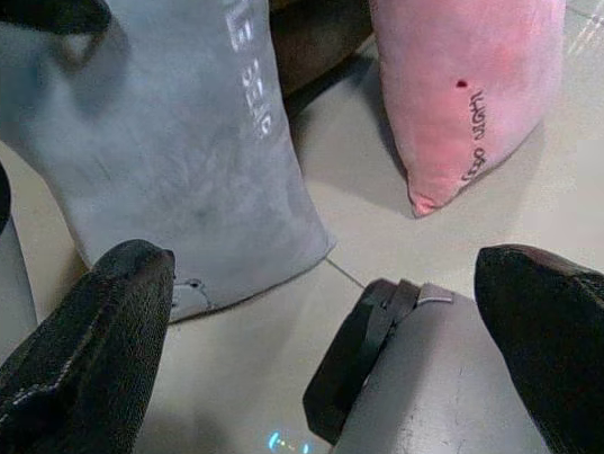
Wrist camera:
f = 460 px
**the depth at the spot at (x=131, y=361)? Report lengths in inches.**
That's 3.0 in.

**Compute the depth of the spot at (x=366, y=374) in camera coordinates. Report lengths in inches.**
The depth is 8.2 in.

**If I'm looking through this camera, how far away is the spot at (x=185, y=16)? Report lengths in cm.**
It's roughly 28.1 cm from the lens.

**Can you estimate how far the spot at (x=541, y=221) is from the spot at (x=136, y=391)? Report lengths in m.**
Around 0.594 m.

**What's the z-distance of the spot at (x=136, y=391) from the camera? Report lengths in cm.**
I'd estimate 7.8 cm.

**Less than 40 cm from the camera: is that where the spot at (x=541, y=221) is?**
no

